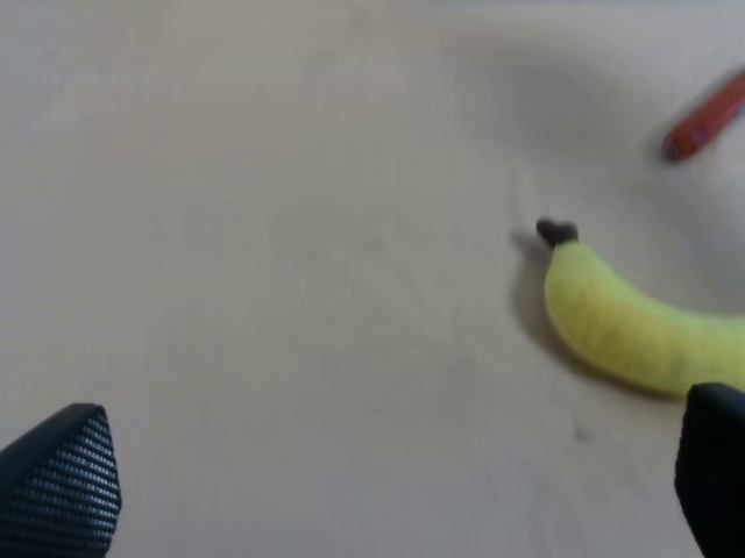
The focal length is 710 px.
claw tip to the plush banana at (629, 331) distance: 0.31 m
